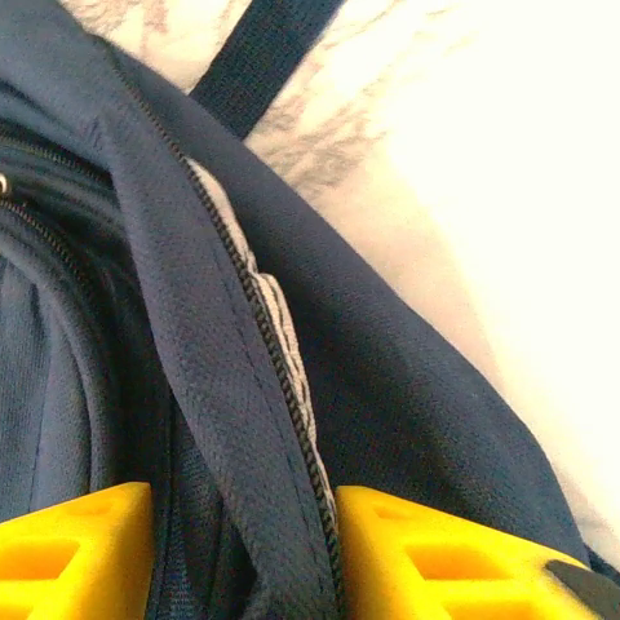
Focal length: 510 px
1. Compared with the zipper @ (260, 313), does the strap @ (274, 32) need the focus ring turned more toward minimum focus?
no
2. Lowering the maximum range of a depth filter until one of the strap @ (274, 32) or the zipper @ (260, 313) is dropped, which goes first?
the strap
3. If you rotated this photo by 180 degrees, would the zipper @ (260, 313) be the lower of the two, compared with the strap @ (274, 32)?
no
